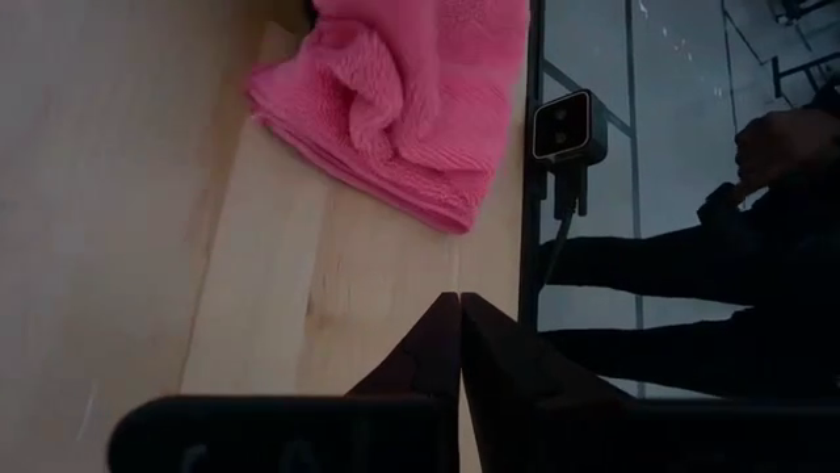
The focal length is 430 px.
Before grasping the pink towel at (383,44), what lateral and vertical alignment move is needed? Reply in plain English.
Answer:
Needs 28 millimeters to the left and 73 millimeters up to point at the pink towel at (383,44).
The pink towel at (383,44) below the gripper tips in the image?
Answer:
No.
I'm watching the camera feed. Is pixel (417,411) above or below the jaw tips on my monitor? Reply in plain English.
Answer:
Pixel (417,411) appears below the jaw tips in the image.
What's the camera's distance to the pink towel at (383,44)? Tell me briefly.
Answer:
Roughly 184 millimeters from the viewpoint.
